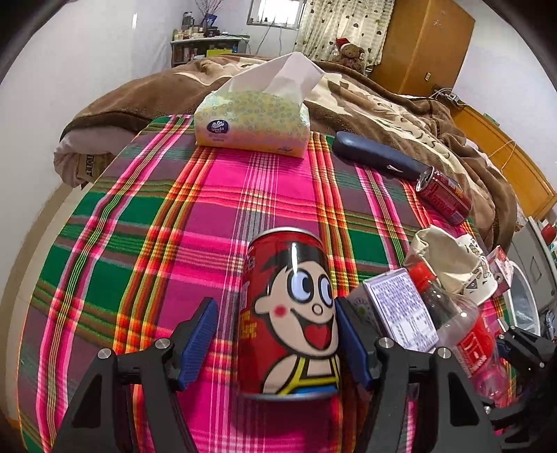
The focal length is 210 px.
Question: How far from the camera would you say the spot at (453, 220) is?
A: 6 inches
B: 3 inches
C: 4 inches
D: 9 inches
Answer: D

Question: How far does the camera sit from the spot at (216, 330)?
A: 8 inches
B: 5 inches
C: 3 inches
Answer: B

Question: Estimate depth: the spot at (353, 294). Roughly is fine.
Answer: 4 inches

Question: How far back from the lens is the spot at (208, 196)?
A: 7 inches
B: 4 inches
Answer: A

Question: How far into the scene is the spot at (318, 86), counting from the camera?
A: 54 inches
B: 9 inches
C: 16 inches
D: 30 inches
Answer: D

